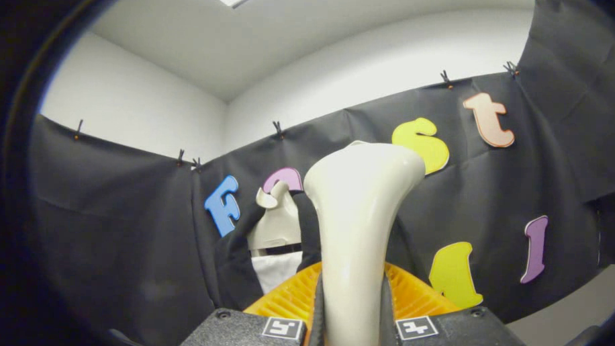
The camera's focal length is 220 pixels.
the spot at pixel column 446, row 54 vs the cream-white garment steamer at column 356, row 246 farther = spot at pixel column 446, row 54
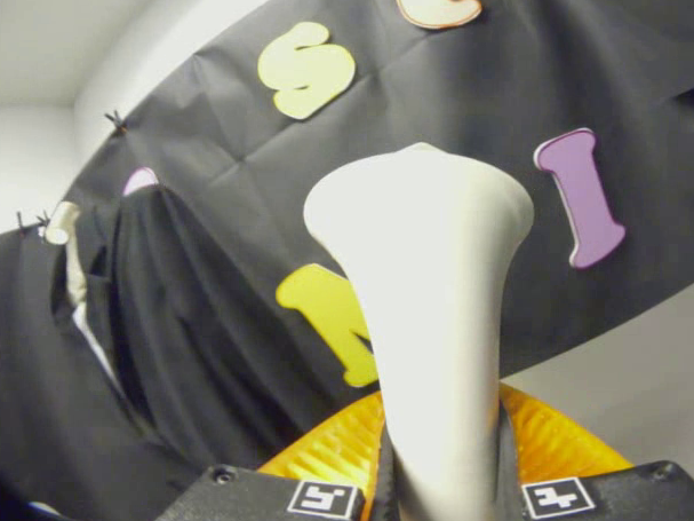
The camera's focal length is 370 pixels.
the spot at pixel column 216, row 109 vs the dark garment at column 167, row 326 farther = spot at pixel column 216, row 109
